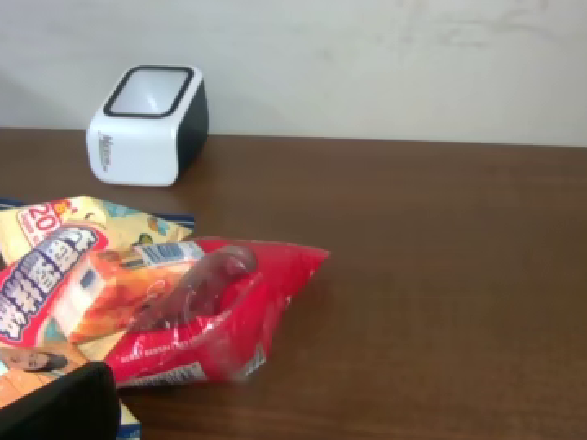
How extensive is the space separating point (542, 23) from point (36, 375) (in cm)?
52.8

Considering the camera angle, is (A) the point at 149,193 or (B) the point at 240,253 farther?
(A) the point at 149,193

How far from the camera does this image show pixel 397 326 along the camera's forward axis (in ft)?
1.156

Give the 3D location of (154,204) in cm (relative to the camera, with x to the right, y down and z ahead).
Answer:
(-12.8, -1.5, 51.9)

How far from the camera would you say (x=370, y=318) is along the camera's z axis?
361 mm

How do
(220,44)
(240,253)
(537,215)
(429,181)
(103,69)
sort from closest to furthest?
(240,253)
(537,215)
(429,181)
(220,44)
(103,69)

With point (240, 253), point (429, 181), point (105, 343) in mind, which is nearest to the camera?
point (105, 343)

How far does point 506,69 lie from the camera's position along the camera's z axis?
545 millimetres

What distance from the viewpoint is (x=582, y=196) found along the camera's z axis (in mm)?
481

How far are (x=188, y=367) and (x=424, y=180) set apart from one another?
0.325 meters

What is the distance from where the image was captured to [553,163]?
54.4 cm

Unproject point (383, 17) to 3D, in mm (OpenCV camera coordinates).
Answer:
(96, -216, 547)

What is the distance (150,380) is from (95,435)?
8.04 inches

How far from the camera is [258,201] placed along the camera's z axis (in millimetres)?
512

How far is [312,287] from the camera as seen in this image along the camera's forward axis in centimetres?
39.4

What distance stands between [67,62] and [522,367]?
59.6 centimetres

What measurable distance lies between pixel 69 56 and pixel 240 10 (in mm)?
217

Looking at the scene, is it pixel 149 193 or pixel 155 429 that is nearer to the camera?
pixel 155 429

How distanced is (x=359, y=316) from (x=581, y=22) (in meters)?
0.396

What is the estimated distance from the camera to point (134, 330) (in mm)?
298

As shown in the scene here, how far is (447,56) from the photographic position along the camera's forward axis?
0.552 m

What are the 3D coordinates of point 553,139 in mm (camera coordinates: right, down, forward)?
(301, -93, 574)
